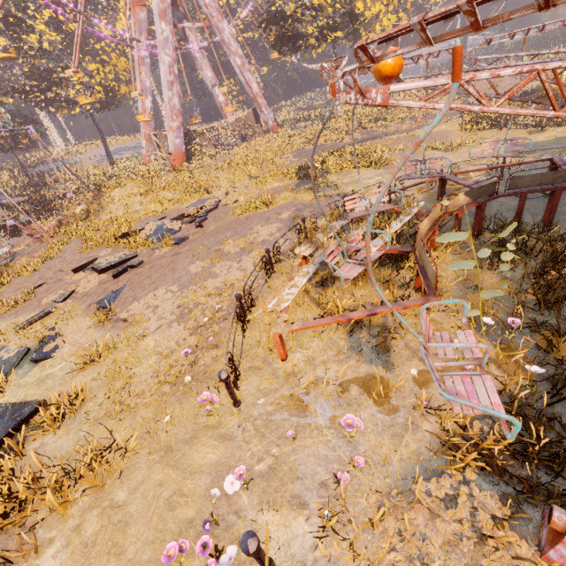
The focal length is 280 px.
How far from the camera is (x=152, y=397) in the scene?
489 centimetres

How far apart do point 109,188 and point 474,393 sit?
2956 cm

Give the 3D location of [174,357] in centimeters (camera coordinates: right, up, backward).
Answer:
(-215, -149, -562)

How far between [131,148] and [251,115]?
29752 millimetres

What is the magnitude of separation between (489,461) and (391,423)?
1.07 m

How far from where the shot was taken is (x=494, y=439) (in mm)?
3320

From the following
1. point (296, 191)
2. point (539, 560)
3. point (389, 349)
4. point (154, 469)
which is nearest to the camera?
point (539, 560)

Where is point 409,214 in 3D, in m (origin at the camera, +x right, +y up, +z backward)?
(3.25, 1.77, -7.29)

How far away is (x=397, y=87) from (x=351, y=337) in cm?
381

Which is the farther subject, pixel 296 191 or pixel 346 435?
pixel 296 191

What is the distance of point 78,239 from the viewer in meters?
16.3

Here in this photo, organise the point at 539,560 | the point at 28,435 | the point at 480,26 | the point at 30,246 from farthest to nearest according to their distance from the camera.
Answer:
the point at 30,246 → the point at 28,435 → the point at 539,560 → the point at 480,26

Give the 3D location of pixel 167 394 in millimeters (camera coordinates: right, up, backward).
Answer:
(-2010, -1949, -4930)

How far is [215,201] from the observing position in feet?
55.8

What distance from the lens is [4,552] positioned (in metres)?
3.18

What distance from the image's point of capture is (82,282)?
10711mm

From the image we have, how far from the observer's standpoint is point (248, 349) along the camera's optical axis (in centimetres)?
547

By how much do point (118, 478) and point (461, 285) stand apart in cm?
666

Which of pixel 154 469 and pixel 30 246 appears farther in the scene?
pixel 30 246

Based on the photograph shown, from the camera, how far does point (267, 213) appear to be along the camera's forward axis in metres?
12.3

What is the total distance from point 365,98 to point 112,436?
215 inches

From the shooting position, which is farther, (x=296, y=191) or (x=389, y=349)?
(x=296, y=191)

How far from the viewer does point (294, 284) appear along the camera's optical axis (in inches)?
210
